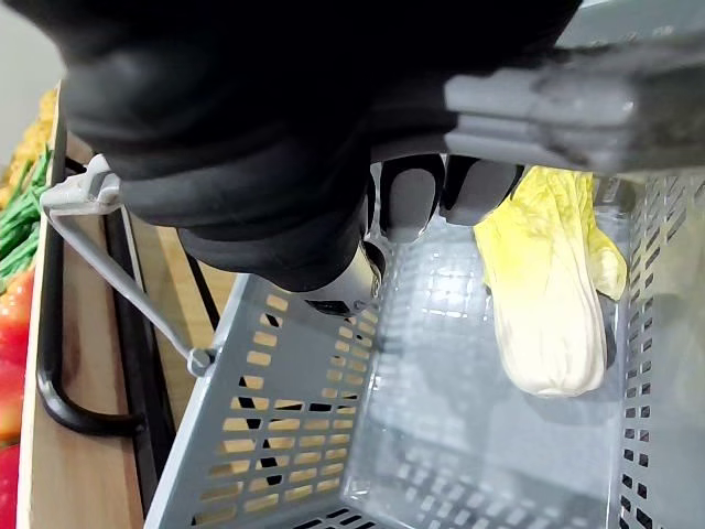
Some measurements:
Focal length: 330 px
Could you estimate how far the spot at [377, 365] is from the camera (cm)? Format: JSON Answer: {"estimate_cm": 33.3}
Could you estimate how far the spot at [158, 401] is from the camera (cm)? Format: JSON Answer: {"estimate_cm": 35.4}
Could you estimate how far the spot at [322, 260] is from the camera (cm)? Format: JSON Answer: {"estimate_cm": 7.8}
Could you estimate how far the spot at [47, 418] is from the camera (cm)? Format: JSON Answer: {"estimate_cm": 28.0}
